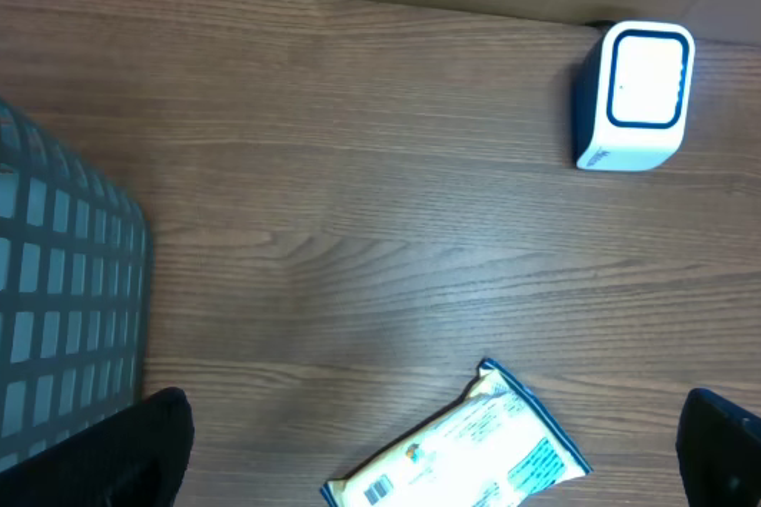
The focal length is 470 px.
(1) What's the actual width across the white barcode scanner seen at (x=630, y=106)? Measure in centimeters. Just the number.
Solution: 10.4
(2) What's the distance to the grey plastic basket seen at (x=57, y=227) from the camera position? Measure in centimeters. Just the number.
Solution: 26.8
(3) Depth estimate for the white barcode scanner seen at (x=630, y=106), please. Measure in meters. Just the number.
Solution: 0.421
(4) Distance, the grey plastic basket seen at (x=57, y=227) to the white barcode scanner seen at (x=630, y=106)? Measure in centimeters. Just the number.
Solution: 44.4
